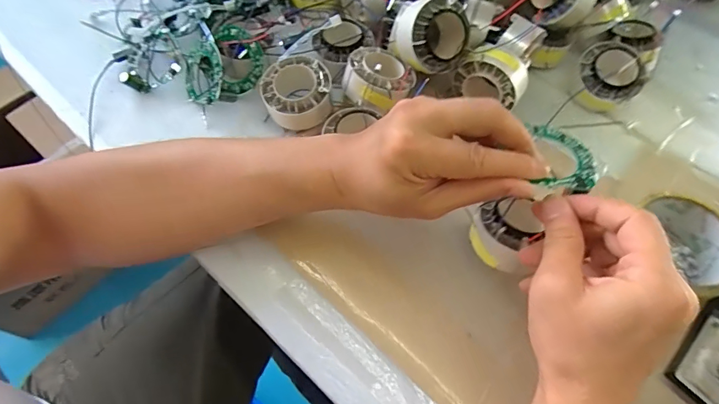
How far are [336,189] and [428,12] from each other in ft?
0.638

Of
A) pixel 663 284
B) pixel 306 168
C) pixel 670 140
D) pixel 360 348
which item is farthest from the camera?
pixel 670 140

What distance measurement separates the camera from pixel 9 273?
30.3 centimetres

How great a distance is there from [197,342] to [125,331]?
0.081 metres

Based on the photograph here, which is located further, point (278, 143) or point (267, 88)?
point (267, 88)

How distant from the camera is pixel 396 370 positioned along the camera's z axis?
329 mm

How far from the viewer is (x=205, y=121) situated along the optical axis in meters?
0.425

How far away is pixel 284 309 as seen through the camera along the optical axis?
34.4cm

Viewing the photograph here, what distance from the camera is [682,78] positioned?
19.26 inches

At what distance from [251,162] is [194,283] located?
0.838 feet

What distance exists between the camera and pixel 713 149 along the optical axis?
0.439m

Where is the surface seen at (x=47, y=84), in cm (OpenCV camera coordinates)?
(-32.0, -12.0, 43.5)

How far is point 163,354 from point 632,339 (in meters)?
0.453

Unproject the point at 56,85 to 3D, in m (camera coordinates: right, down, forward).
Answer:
(-0.313, -0.120, 0.440)

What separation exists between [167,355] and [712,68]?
2.362 ft

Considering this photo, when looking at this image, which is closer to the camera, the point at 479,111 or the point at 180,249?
the point at 479,111

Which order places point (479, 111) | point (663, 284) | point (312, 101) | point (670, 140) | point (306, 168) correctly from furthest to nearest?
point (670, 140), point (312, 101), point (306, 168), point (479, 111), point (663, 284)

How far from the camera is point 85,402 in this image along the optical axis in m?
0.450

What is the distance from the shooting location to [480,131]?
0.267 metres

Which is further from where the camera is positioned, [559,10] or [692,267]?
[559,10]

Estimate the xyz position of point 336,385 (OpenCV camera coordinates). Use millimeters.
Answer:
(-17, 137, 318)

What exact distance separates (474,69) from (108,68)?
37.0cm

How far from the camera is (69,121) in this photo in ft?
1.383
